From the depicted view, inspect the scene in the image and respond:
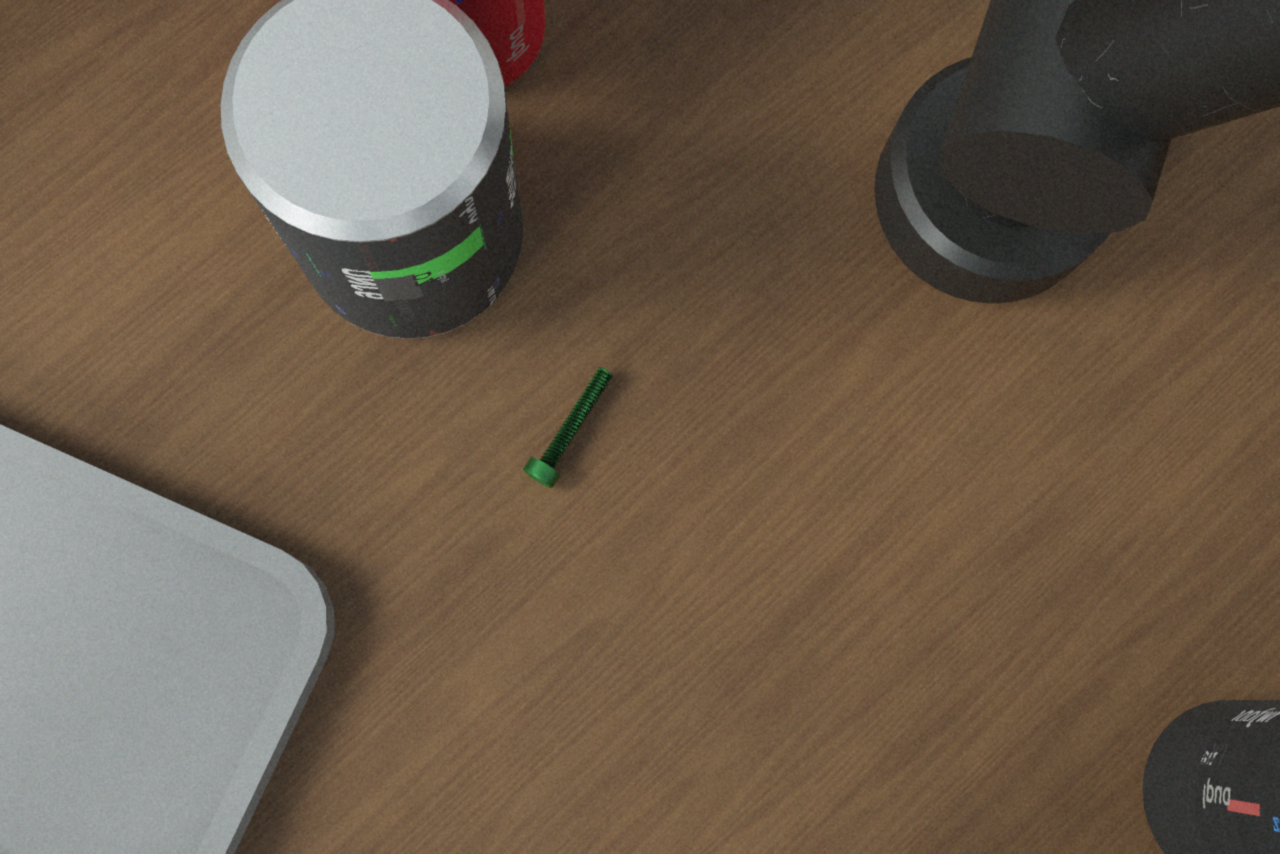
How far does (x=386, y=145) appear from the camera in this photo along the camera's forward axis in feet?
1.204

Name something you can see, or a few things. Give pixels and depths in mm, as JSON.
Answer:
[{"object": "bolt", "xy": [567, 431], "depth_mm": 459}]

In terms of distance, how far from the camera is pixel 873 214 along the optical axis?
0.484m

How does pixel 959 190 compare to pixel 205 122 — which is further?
pixel 205 122

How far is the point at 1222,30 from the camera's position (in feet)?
1.055

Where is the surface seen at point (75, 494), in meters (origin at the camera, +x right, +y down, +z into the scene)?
(-0.180, 0.021, 0.454)

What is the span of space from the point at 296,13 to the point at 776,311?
18.4 cm

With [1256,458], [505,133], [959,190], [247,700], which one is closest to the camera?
[505,133]

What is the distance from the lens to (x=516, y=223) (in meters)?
0.445

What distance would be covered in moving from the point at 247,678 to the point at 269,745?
0.025 metres

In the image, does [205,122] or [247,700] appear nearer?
[247,700]

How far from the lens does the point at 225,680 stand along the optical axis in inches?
17.53

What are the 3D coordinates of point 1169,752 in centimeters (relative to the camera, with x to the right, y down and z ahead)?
(16.3, 10.0, 44.0)

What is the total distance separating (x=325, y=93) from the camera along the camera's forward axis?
369 millimetres

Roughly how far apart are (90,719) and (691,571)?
0.193 m

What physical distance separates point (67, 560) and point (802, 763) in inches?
9.47

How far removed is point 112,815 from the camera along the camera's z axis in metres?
0.437

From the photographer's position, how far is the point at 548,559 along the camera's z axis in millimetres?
459
